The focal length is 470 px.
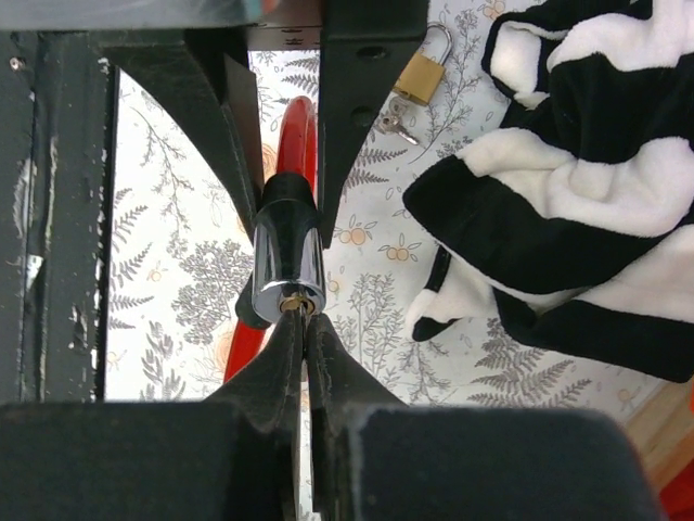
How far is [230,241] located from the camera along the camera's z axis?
36.3 cm

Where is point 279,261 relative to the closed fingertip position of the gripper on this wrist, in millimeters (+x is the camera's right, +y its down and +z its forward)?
(-10, -20, 5)

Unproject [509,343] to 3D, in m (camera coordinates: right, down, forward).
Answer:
(0.122, 0.063, 0.364)

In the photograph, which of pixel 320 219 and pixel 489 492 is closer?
pixel 489 492

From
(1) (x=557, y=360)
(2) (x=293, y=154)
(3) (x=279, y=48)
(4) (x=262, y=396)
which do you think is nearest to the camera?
(4) (x=262, y=396)

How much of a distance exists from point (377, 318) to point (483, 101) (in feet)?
0.617

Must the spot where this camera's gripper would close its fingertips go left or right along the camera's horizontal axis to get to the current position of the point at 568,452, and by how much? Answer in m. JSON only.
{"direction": "right", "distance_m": 0.028}

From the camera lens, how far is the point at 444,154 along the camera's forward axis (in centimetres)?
37.2

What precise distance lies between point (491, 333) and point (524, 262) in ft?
0.287

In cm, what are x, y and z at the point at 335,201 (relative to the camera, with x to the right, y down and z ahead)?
(-0.5, -2.2, 17.2)

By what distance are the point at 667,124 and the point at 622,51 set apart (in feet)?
0.161

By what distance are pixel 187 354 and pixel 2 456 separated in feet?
1.139

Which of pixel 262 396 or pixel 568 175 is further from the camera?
pixel 568 175

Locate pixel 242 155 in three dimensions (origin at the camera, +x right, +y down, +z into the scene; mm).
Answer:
(-34, -34, 149)

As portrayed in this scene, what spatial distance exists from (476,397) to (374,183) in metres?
0.181

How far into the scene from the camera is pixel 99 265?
0.359 m

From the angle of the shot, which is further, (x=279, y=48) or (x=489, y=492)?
(x=279, y=48)

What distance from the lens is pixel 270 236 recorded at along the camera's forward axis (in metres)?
0.162

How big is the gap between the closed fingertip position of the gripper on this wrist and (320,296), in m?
0.010

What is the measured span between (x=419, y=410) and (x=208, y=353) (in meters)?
0.347

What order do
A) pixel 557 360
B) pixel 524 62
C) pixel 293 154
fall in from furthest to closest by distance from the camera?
pixel 557 360 > pixel 524 62 > pixel 293 154

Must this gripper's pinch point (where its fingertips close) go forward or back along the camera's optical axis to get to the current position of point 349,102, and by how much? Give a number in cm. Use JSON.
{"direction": "back", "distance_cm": 1.9}

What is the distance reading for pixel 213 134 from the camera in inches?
5.49

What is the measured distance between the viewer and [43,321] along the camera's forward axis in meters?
0.354

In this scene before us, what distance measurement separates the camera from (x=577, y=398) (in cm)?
36.3

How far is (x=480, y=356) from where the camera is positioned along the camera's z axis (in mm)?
363

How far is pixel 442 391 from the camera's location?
1.184 feet
